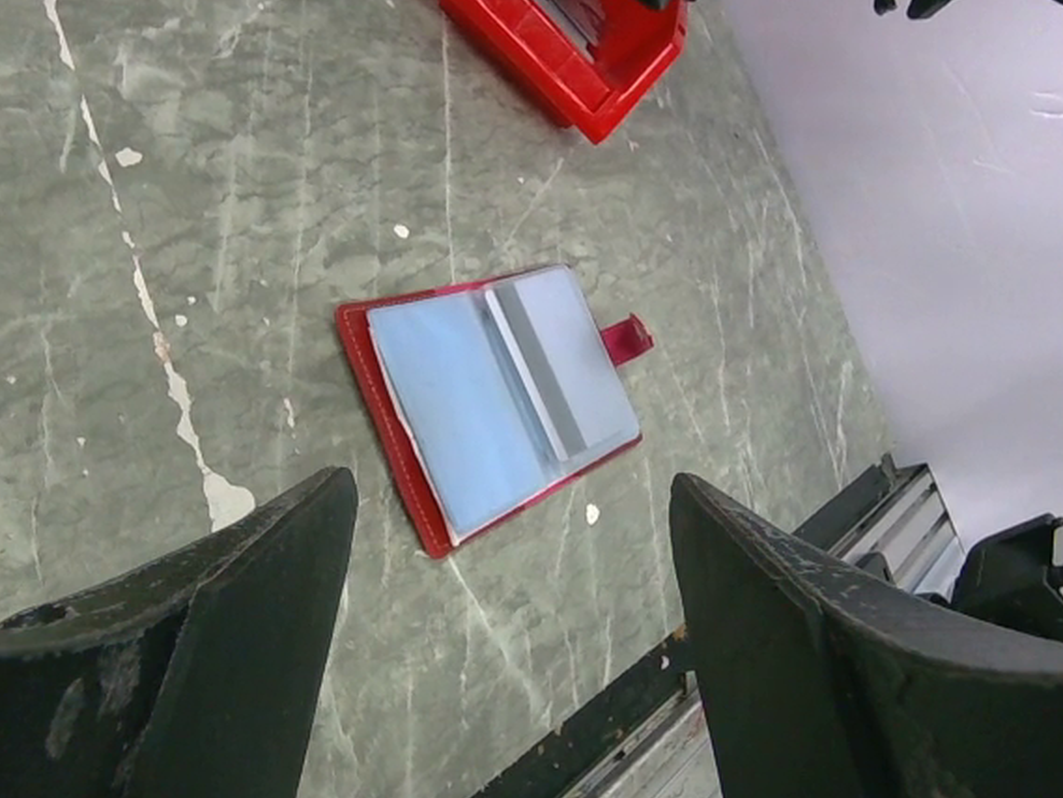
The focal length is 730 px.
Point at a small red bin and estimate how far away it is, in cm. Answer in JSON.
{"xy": [587, 85], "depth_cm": 39.6}
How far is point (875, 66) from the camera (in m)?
0.64
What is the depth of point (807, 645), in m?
0.08
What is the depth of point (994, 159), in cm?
59.9
